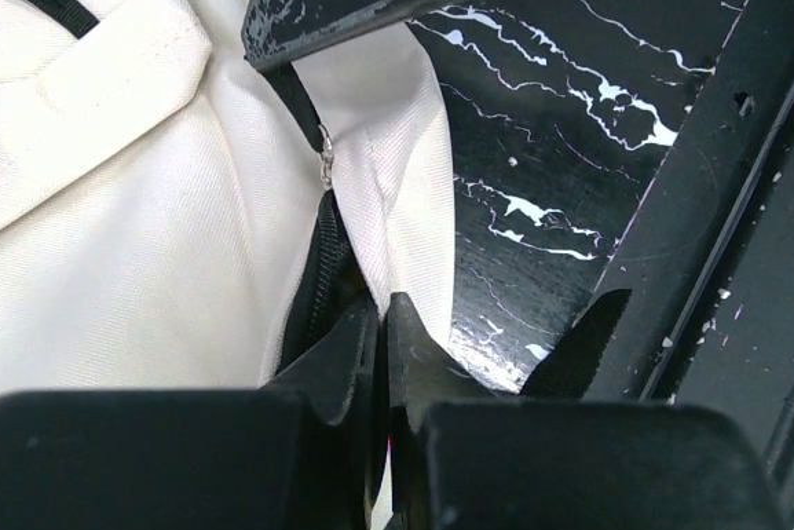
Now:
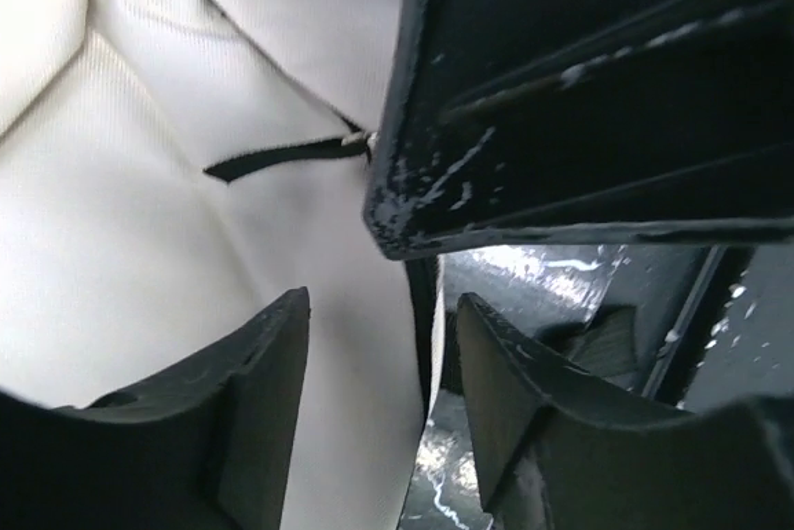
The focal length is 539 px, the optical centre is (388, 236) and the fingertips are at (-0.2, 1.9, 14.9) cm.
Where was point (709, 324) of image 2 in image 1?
[700, 322]
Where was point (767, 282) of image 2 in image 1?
[752, 289]
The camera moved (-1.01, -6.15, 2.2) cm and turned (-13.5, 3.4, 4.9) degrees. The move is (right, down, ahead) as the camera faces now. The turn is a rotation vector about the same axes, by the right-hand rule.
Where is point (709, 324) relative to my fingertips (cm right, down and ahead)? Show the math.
In image 1: (700, 322)
Lens distortion: small
Corrected for the turn = (700, 322) rotated by (13.5, -3.4, -4.9) degrees = (658, 169)
Parallax in y = 169 - 324 = -155 px
Pixels from centre = 169 - 236 = -67 px
Depth = (focal length * move down - pixels from centre * move ahead) / parallax = (539 * (-6.15) - (-67) * 2.2) / (-155) = (-3314.85 - (-147.4)) / (-155) = -3167.45 / (-155) = 20.4 cm
Right of the camera ~ 12.3 cm
Down from the camera ~ 3.4 cm
Offset = (right, down, depth) - fingertips = (12.3, 3.4, 20.4) - (-0.2, 1.9, 14.9) = (12.5, 1.5, 5.5) cm
Would closing now pinch that exact spot? no
